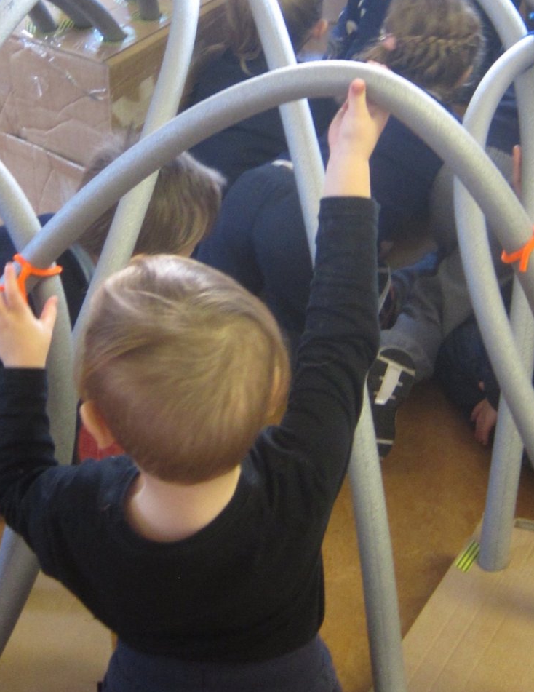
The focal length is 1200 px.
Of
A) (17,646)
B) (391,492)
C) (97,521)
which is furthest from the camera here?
(391,492)

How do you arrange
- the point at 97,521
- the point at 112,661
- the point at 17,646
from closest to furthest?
the point at 97,521
the point at 112,661
the point at 17,646

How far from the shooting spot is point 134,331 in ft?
2.86

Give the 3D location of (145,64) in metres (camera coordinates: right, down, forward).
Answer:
(-0.20, -0.47, 1.98)

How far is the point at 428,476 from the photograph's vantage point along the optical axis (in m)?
1.77

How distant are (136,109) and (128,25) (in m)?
0.14

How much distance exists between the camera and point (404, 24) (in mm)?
1802

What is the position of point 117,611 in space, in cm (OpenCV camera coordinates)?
(-13, 22, 101)

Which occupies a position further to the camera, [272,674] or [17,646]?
[17,646]

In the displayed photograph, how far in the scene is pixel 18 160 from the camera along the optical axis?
2.10 metres

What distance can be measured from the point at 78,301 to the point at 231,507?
0.59m

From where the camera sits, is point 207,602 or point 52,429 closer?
point 207,602

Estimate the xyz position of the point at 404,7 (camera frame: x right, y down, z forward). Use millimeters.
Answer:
(209, -513, 1806)

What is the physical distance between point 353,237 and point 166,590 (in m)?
0.33

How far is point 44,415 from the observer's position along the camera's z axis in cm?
104

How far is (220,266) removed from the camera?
181cm

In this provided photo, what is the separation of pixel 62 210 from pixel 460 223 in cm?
44

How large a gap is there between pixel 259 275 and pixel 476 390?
37 cm

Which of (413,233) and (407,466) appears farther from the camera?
(413,233)

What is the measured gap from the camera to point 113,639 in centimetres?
143

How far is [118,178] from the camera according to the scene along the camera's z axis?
1.03m

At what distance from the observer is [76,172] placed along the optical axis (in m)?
2.03

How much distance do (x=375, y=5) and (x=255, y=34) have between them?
36 centimetres
